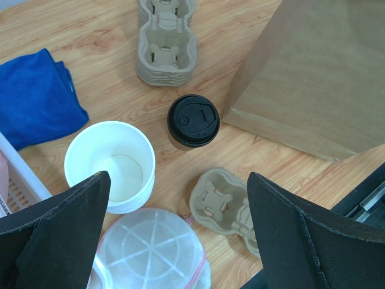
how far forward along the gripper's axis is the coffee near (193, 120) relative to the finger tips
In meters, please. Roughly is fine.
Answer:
0.22 metres
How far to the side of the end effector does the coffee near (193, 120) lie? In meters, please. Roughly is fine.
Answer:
right 0.02 metres
